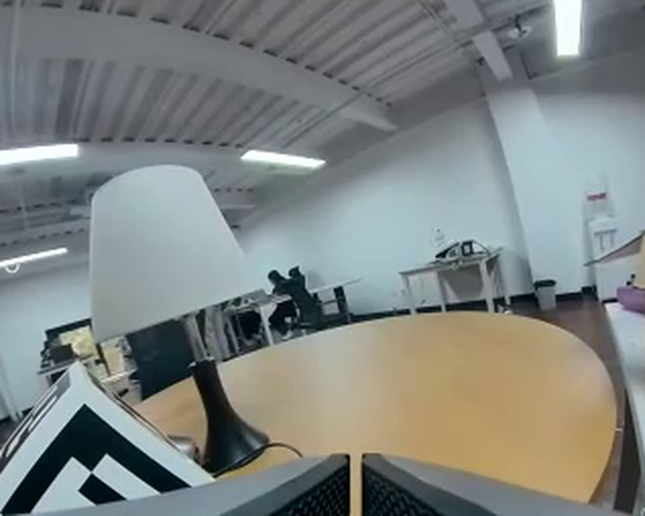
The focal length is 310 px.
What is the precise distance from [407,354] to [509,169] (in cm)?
345.6

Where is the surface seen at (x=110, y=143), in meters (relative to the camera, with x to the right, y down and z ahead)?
(-2.371, -1.334, 3.094)

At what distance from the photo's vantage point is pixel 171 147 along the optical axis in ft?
11.814

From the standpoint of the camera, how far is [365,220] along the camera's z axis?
15.266 feet

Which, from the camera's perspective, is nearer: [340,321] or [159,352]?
[159,352]

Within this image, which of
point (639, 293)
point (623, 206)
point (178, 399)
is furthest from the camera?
point (623, 206)

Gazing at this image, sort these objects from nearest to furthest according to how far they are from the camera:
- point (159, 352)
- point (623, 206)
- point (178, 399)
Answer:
point (178, 399), point (159, 352), point (623, 206)

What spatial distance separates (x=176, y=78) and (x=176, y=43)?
636 millimetres

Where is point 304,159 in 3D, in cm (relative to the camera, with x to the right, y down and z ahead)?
(-23.9, -124.8, 385.9)

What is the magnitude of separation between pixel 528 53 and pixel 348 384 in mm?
4220

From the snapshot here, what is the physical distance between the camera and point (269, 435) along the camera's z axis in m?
0.384

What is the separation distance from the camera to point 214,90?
2.940 meters

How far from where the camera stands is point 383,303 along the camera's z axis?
4659 millimetres

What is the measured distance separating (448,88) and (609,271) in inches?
114.38

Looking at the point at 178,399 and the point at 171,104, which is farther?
the point at 171,104

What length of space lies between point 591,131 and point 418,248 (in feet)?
8.538

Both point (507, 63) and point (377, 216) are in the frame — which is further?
point (377, 216)

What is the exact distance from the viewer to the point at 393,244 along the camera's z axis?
4.408 meters

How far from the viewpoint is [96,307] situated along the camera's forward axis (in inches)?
11.39

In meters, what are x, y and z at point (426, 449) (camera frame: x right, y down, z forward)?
(0.106, 0.199, 0.268)

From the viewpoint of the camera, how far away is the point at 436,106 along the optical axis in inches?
146.24

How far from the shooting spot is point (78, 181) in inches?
138.01

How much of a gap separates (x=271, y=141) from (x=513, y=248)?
11.981ft
